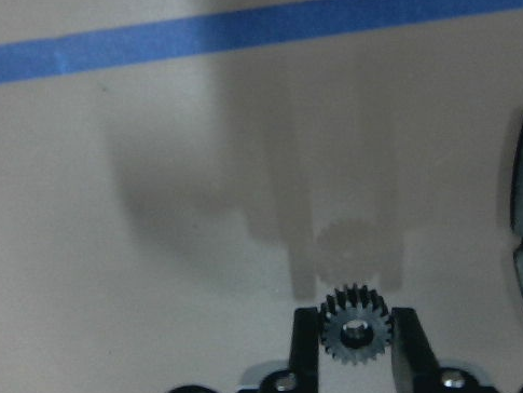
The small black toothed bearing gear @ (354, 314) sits 17 millimeters from the gripper's fingertips.
